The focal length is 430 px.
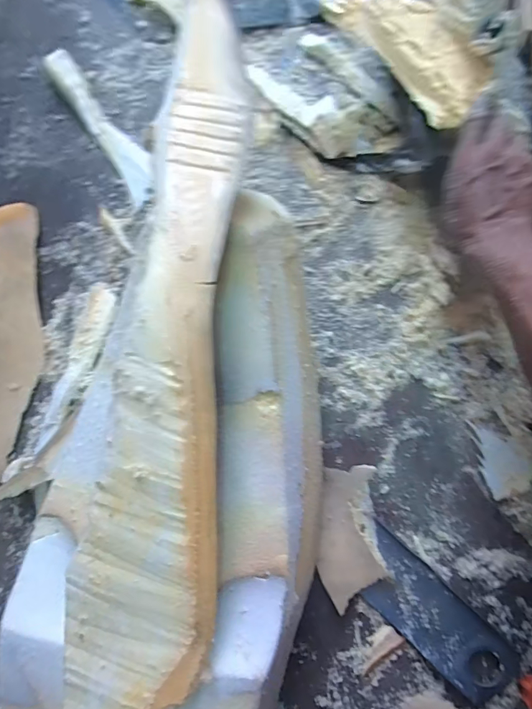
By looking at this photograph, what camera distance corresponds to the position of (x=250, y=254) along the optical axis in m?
0.358

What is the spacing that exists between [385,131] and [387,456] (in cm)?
39.3

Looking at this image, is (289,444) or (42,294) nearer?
(289,444)

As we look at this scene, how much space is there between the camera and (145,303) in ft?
1.067

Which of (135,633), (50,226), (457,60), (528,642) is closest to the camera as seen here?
(135,633)

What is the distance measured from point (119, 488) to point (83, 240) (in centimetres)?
36.9

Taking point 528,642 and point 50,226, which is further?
point 50,226

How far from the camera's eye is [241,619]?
0.331 m

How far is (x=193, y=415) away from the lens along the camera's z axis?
1.029 ft

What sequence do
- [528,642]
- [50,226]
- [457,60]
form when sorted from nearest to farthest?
[528,642], [457,60], [50,226]

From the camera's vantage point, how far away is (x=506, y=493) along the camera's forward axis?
0.449 metres

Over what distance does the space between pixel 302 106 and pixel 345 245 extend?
0.176 meters

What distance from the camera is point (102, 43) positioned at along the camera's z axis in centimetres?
64.4

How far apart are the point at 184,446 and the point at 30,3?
66.6 cm

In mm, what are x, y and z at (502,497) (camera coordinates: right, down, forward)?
(261, 159, 440)

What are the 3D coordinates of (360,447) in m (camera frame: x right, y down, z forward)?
(0.111, 0.112, 0.483)

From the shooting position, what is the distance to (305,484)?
383 millimetres

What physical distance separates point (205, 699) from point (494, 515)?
0.352 meters

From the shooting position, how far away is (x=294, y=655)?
0.424 meters

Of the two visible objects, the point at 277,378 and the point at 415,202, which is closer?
the point at 277,378

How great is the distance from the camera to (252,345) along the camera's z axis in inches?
14.26

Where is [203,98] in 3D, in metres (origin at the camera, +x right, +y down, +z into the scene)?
(-0.047, -0.193, 0.384)

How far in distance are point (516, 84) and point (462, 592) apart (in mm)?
608
